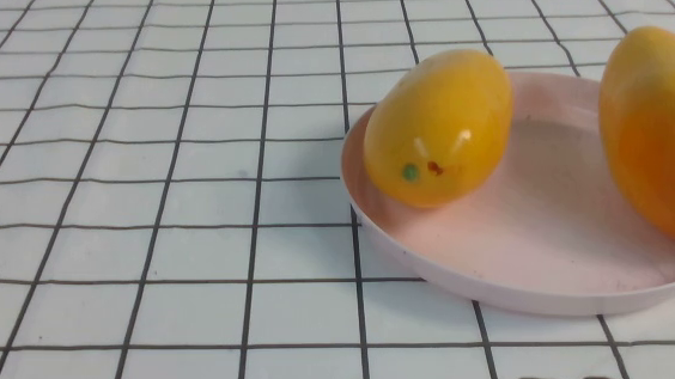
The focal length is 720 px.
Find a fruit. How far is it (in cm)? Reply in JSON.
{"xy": [439, 129], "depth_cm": 29.9}
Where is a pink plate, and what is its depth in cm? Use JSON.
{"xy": [546, 240], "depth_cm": 32.8}
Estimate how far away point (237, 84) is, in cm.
45.7
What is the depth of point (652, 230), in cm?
32.9
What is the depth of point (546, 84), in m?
0.40
